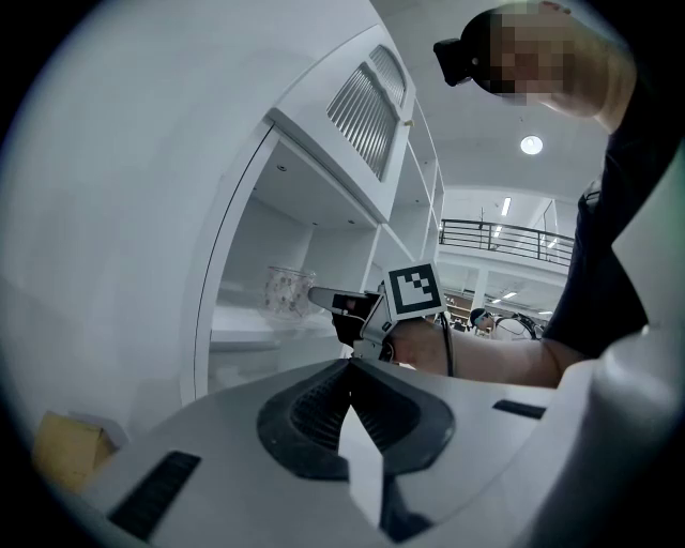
Pixel (237,366) and the cup seen at (287,291): which one is nearer to the camera?

The cup seen at (287,291) is closest.

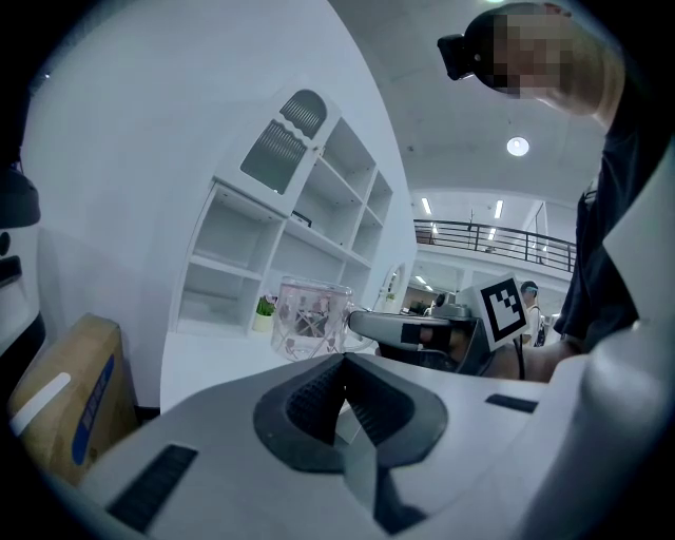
Pixel (432,263) and the cup seen at (309,316): which one is nearer to the camera?

The cup seen at (309,316) is closest.

